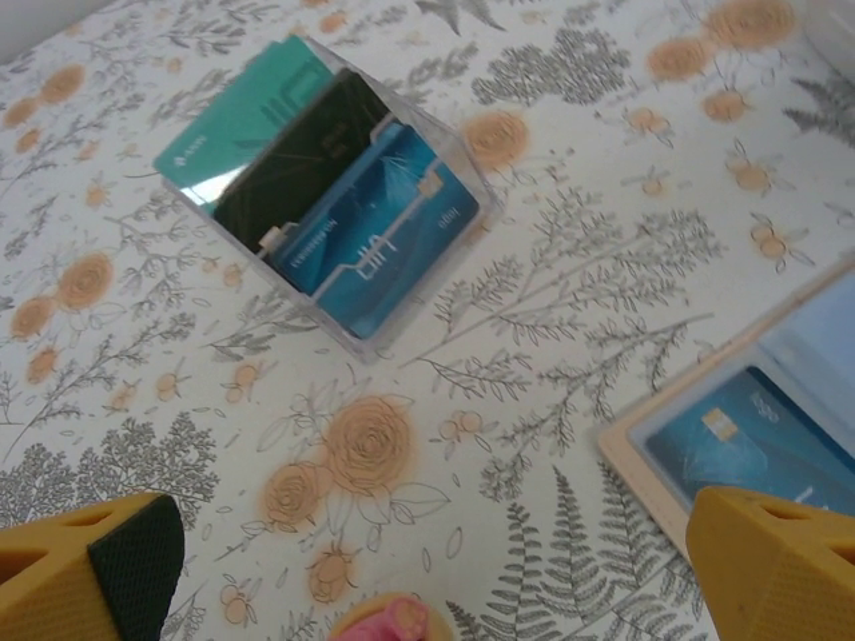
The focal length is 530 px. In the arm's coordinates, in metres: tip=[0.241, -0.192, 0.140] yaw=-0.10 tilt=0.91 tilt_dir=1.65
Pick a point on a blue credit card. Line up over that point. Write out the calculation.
Blue credit card: at (748, 448)
Spot straight below the gripper: (511, 546)
Offset right in the image ≈ 0.091 m
Offset up in the image ≈ 0.031 m
Image right, in the arm's axes = (cos(yaw), sin(yaw)) = (cos(-0.10), sin(-0.10)) = (0.995, -0.100)
Image up, in the arm's axes = (-sin(yaw), cos(yaw)) = (0.100, 0.995)
Move = offset right × image right + offset up × image up = 0.091 × (0.995, -0.100) + 0.031 × (0.100, 0.995) = (0.094, 0.022) m
New position = tip + move = (0.241, -0.192) + (0.094, 0.022) = (0.335, -0.170) m
Distance to move = √(0.094² + 0.022²) = 0.097 m
Lined up before the move (within 0.02 m)? 0.097 ≥ 0.02, so no
